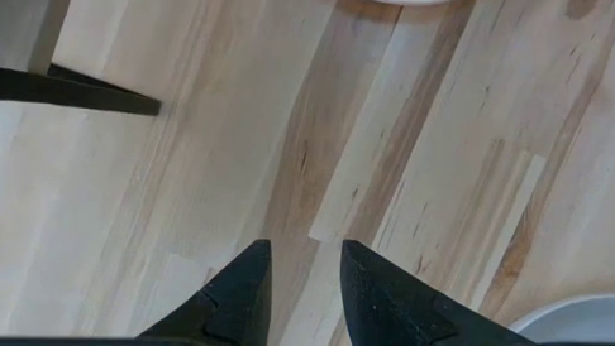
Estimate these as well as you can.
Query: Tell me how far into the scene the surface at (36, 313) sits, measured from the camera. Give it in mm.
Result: Depth: 281 millimetres.
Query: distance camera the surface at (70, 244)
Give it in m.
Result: About 0.281 metres.
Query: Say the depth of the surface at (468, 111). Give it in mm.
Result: I'd estimate 293 millimetres.
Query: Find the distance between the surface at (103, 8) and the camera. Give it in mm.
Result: 279 millimetres.
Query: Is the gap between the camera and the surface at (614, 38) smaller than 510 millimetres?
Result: Yep
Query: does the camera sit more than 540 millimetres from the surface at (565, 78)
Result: Nope
